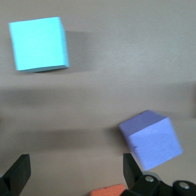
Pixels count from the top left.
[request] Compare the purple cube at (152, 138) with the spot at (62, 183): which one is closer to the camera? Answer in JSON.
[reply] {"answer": "purple cube at (152, 138)"}
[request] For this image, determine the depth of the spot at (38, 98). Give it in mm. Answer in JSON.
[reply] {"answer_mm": 255}
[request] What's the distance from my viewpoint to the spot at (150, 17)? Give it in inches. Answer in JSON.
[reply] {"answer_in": 10.1}
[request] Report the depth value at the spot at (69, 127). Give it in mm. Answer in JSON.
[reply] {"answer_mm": 267}
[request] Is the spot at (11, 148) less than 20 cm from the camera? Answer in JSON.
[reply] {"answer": false}
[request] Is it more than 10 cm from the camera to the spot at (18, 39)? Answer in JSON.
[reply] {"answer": true}
